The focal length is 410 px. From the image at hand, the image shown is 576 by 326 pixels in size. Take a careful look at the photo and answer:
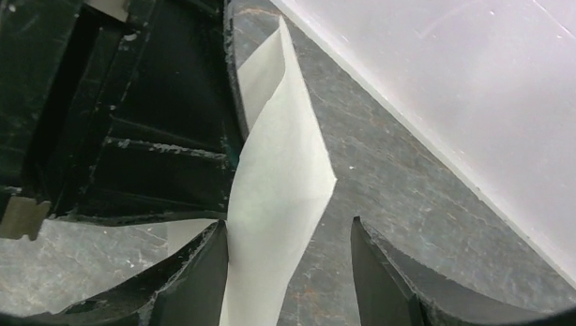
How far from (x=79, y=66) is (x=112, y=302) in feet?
0.159

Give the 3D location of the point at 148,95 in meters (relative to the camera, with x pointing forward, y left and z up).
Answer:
(0.106, 0.036, 0.018)

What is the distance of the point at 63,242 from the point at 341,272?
316mm

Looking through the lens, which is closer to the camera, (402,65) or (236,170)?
(236,170)

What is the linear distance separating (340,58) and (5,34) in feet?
1.986

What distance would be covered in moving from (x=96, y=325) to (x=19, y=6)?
51 mm

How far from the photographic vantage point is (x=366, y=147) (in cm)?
58.6

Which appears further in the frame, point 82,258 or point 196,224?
point 82,258

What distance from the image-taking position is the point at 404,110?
24.68 inches

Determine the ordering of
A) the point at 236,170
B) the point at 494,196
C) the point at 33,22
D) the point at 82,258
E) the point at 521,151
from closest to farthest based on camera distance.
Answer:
the point at 33,22 → the point at 236,170 → the point at 82,258 → the point at 521,151 → the point at 494,196

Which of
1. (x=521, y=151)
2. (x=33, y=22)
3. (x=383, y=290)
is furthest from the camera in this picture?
(x=521, y=151)

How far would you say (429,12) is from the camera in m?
0.524

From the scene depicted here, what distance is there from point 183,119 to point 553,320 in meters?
0.101

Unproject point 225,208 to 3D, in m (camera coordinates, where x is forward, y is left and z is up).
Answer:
(0.147, 0.023, -0.017)

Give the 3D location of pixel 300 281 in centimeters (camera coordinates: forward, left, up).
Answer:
(47.7, -1.5, -14.2)

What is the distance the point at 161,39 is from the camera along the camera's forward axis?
10.2cm

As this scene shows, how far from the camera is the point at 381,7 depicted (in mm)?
564

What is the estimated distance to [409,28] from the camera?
55.4 cm

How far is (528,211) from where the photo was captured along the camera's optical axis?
1.953 feet

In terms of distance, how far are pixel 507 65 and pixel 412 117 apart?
15.9cm

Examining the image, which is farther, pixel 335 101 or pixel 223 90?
pixel 335 101

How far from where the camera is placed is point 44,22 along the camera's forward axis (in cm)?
6.8

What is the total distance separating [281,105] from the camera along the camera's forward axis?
141 millimetres
